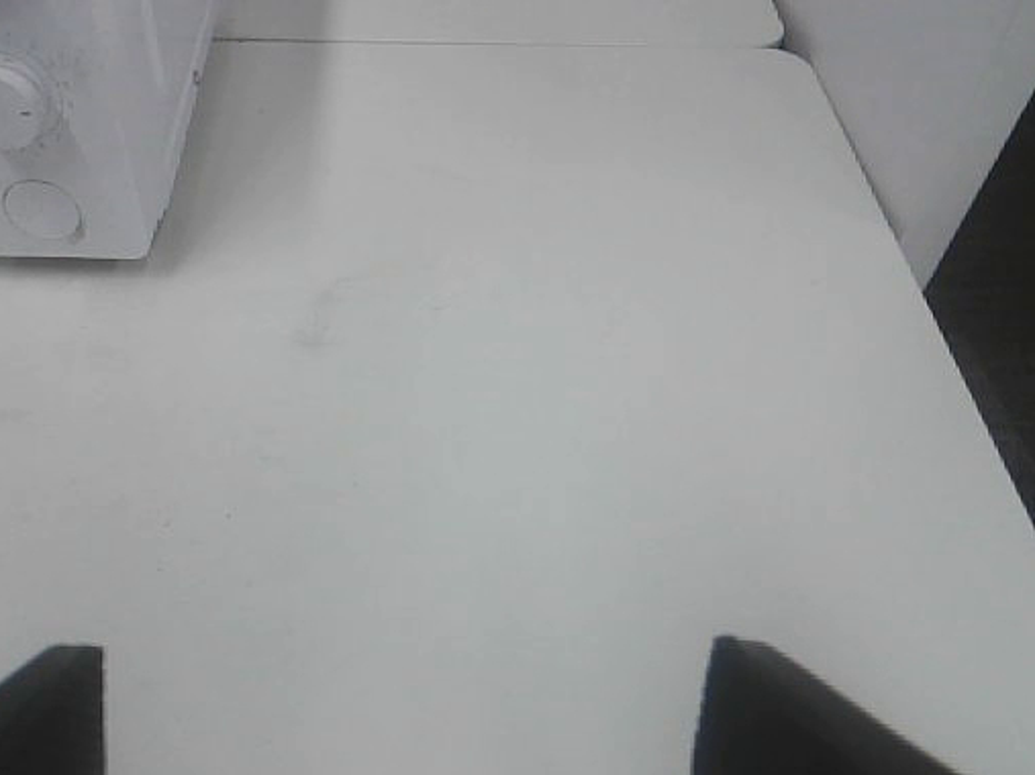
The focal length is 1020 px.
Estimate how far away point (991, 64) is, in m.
0.491
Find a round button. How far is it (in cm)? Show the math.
Pixel: (41, 209)
Endpoints: (5, 210), (78, 210)
Span in pixels = 78 - 5 = 73 px
Physical span: about 3.5 cm
Depth = focal length * physical span / span in pixels = 1020 * 3.5 / 73 = 48.9 cm
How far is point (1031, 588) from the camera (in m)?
0.414
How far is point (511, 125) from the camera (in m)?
0.624
